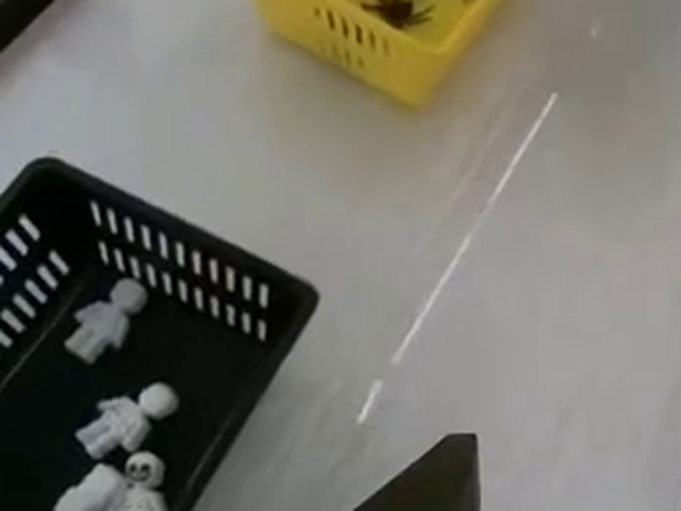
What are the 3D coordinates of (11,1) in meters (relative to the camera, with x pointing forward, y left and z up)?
(0.406, 0.141, 0.111)

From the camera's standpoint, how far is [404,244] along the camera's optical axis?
1.198 feet

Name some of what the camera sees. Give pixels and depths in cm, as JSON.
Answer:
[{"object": "black basket", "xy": [6, 437], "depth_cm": 31.9}]

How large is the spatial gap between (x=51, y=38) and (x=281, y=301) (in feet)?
0.621

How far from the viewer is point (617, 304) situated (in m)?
0.352

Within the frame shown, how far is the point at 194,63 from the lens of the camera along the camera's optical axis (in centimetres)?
40.8

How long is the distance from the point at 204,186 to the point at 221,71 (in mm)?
63

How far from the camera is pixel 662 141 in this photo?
39.4 centimetres

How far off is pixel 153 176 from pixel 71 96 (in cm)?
5.5

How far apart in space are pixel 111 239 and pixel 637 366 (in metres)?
0.220

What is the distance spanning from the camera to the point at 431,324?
1.141 feet

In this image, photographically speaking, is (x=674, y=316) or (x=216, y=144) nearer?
(x=674, y=316)

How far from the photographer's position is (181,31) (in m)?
0.416

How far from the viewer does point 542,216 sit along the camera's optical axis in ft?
1.223

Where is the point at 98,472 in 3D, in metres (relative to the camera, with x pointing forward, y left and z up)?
(0.302, 0.083, -0.077)

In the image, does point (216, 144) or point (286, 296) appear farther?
point (216, 144)

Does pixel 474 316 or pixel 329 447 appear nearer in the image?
pixel 329 447

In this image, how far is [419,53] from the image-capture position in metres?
0.353
